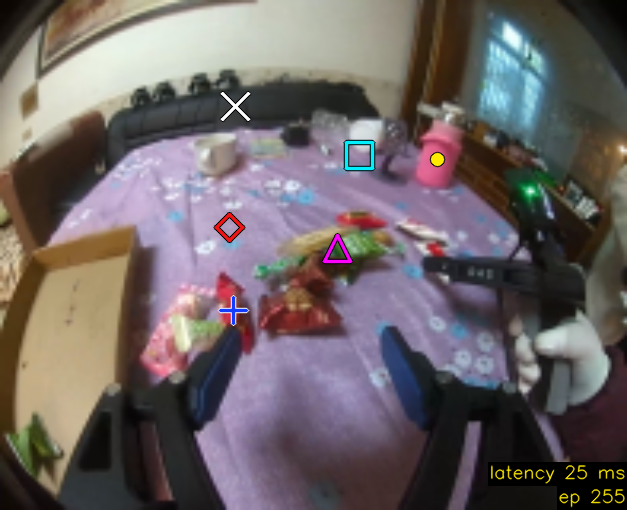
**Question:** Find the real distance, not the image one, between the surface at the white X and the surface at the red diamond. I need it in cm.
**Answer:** The direct distance between the surface at the white X and the surface at the red diamond works out to 127.3 cm.

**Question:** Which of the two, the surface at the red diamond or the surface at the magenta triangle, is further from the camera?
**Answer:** In terms of distance to the camera, between the surface at the red diamond and the surface at the magenta triangle the larger belongs to the surface at the red diamond.

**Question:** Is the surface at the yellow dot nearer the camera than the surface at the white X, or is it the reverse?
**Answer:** From the camera's viewpoint, the closer of the surface at the yellow dot and the surface at the white X is the surface at the yellow dot.

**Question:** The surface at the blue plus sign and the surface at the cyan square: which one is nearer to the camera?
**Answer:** Out of the surface at the blue plus sign and the surface at the cyan square, closest to the camera is the surface at the blue plus sign.

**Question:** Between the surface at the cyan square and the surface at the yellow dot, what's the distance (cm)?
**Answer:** The Euclidean distance from the surface at the cyan square to the surface at the yellow dot measures 19.5 cm.

